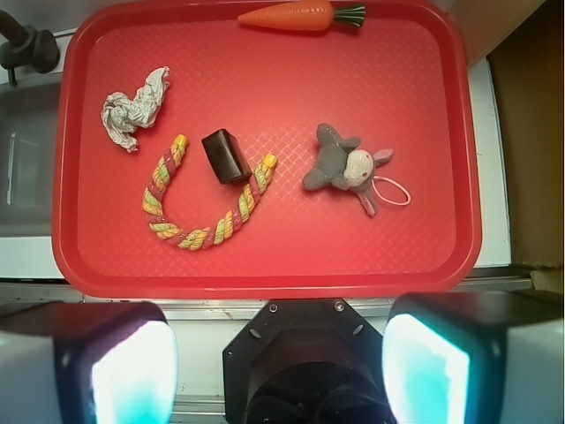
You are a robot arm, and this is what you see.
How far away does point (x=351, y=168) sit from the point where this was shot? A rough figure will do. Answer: approximately 26 cm
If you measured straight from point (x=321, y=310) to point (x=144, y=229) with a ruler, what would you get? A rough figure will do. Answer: approximately 19 cm
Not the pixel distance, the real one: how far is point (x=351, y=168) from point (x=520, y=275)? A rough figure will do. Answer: approximately 22 cm
